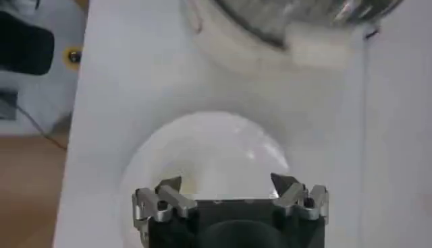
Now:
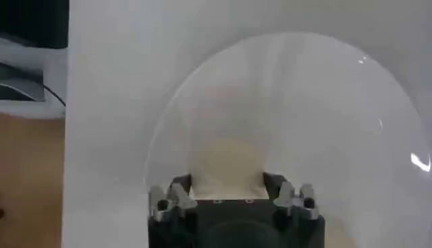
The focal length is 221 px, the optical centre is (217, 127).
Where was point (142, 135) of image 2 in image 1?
[118, 168]
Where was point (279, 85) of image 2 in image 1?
[207, 141]
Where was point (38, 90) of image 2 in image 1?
[10, 110]
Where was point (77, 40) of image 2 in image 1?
[81, 105]
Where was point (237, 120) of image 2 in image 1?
[180, 162]
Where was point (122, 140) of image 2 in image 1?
[105, 171]
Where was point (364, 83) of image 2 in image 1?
[258, 143]
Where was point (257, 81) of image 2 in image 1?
[194, 139]
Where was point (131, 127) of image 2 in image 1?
[111, 163]
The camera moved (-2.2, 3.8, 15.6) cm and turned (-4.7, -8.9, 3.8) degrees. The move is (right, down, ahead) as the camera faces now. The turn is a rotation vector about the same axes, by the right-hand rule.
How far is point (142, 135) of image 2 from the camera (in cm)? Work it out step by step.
Same point in image 1: (118, 168)
Lens distortion: small
Without the rotation = (118, 168) rotated by (4.7, 8.9, -3.8) degrees = (160, 153)
Shift in x = 160 - 142 = 18 px
Pixels from centre = 160 - 217 = -57 px
Depth = (focal length * move right - pixels from centre * move ahead) / shift = (221 * (-2.2) - (-57) * 15.6) / 18 = (-486.2 - (-889.2)) / 18 = 403 / 18 = 22.4 cm
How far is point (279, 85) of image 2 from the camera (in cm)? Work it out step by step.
Same point in image 1: (207, 141)
Lens distortion: small
Without the rotation = (207, 141) rotated by (4.7, 8.9, -3.8) degrees = (242, 122)
Shift in x = 242 - 279 = -37 px
Pixels from centre = 242 - 217 = 25 px
Depth = (focal length * move right - pixels from centre * move ahead) / shift = (221 * (-2.2) - 25 * 15.6) / (-37) = (-486.2 - 390) / (-37) = -876.2 / (-37) = 23.7 cm
